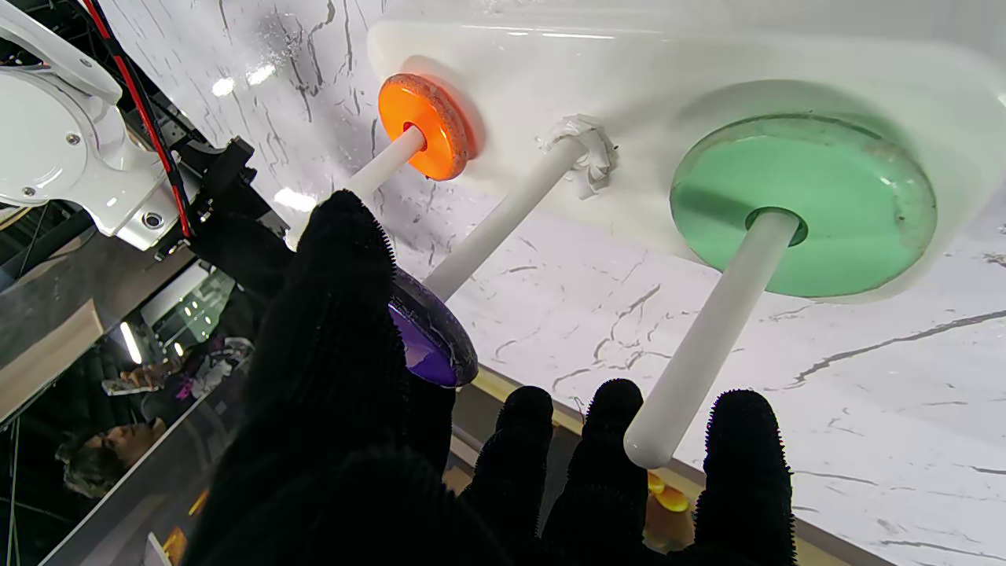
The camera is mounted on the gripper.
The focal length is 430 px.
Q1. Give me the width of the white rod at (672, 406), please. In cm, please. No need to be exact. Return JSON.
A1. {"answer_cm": 1}

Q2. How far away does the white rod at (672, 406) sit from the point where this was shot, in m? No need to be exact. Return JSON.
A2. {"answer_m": 0.09}

